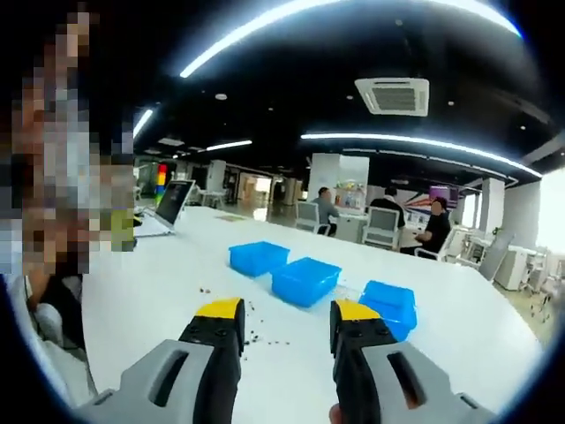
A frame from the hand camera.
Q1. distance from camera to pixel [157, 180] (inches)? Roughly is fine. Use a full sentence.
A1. Looking through the camera, pixel [157, 180] is about 47in away.

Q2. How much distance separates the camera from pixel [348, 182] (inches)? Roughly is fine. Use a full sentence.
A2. Pixel [348, 182] sits 154in from the camera.

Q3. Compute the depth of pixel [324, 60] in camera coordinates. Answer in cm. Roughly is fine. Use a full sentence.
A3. The range from the camera to pixel [324, 60] is 160cm.

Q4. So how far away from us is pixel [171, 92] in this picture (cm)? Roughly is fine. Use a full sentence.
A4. Pixel [171, 92] has a depth from the camera of 236cm.

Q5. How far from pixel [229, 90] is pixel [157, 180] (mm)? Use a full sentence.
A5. The direct distance between pixel [157, 180] and pixel [229, 90] works out to 2172mm.

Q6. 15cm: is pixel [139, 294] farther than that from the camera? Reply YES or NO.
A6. YES.

